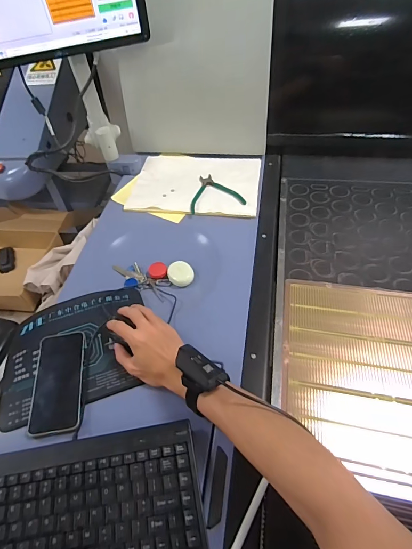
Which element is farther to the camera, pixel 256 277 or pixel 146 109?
pixel 146 109

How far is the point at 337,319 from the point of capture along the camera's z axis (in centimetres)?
56.3

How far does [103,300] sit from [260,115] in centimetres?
59.1

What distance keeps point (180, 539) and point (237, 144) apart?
32.97 inches

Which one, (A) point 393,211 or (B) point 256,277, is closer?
(B) point 256,277

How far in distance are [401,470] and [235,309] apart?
308mm

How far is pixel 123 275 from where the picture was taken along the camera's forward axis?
66.8 cm

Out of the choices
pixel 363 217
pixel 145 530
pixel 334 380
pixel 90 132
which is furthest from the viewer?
pixel 90 132

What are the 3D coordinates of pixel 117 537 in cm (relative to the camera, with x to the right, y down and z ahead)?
(-10.0, 29.5, 36.3)

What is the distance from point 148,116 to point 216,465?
2.656 ft

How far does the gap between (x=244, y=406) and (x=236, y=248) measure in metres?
0.363

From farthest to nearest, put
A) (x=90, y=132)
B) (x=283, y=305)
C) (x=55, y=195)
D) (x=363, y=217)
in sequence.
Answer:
(x=55, y=195), (x=90, y=132), (x=363, y=217), (x=283, y=305)

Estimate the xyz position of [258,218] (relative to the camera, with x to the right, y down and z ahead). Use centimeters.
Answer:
(11.4, -12.5, 73.7)

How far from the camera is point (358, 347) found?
0.532 meters

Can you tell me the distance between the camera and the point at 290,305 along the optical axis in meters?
0.584

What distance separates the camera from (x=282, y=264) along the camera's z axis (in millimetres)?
647

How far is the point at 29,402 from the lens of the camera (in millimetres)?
473

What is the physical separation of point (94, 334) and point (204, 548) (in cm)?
33.2

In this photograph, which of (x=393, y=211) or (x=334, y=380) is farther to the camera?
(x=393, y=211)

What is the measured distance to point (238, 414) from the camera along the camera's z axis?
379mm

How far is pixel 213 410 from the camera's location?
405 millimetres

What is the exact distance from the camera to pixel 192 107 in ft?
2.775

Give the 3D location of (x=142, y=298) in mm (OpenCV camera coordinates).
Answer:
(-124, 45, 625)
